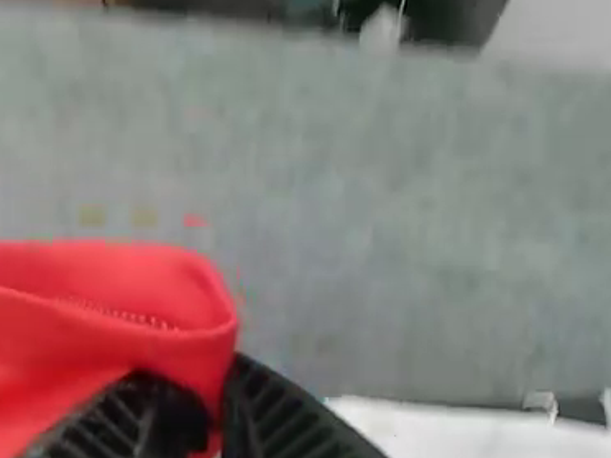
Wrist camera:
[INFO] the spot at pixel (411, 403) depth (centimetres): 33.9
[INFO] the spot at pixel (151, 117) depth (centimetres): 40.9
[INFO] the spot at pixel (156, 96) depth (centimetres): 41.8
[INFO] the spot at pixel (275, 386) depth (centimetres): 12.2
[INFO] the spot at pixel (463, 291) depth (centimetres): 37.7
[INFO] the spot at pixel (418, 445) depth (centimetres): 27.6
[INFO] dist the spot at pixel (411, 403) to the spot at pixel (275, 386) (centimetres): 22.9
